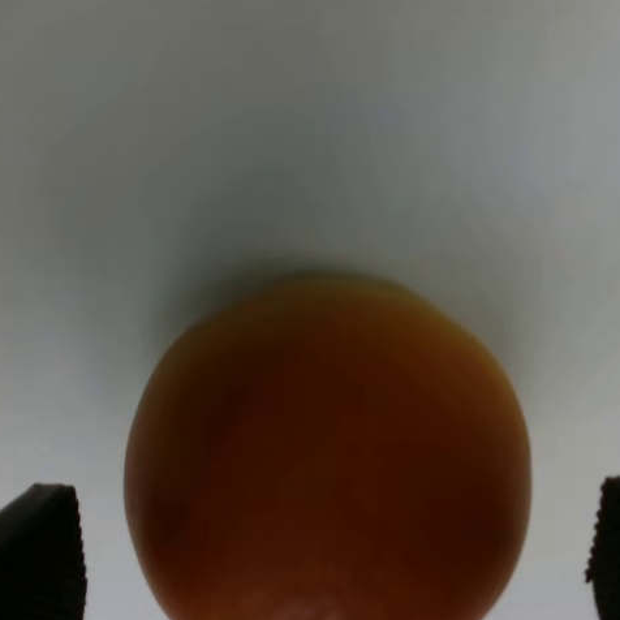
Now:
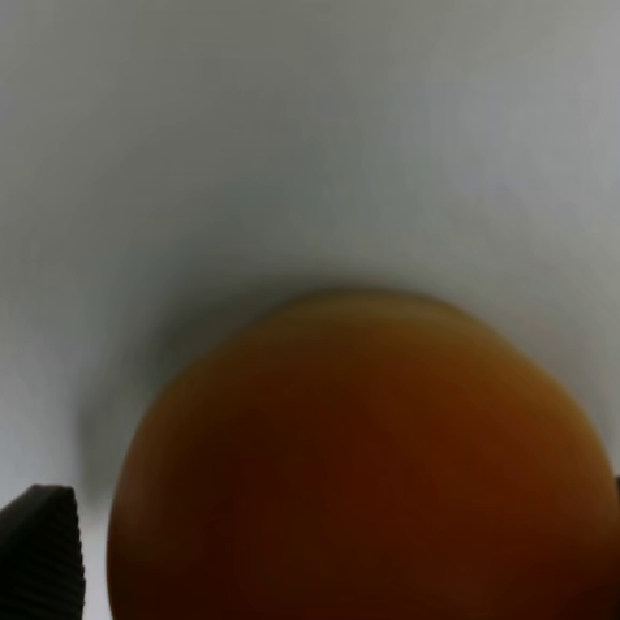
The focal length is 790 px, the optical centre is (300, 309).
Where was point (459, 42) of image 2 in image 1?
[421, 70]
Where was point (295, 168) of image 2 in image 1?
[287, 168]
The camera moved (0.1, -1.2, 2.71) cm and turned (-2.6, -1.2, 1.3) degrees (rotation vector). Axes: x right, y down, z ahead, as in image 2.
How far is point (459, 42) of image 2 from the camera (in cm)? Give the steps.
In image 1: (421, 70)
Lens distortion: small
Without the rotation = (421, 70) rotated by (2.6, 1.2, -1.3) degrees = (434, 26)
Parallax in x = 434 - 459 = -25 px
Pixels from centre = 434 - 300 = 134 px
Depth = (focal length × move right - pixels from centre × move ahead) / parallax = (790 × 0.1 - 134 × 2.71) / (-25) = (79 - 363.14) / (-25) = -284.14 / (-25) = 11.4 cm
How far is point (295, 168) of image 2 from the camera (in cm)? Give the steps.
In image 1: (287, 168)
Lens distortion: small
Without the rotation = (287, 168) rotated by (2.6, 1.2, -1.3) degrees = (300, 131)
Parallax in y = 131 - 168 = -37 px
Pixels from centre = 131 - 309 = -178 px
Depth = (focal length × move down - pixels from centre × move ahead) / parallax = (790 × (-1.2) - (-178) × 2.71) / (-37) = (-948 - (-482.38)) / (-37) = -465.62 / (-37) = 12.6 cm
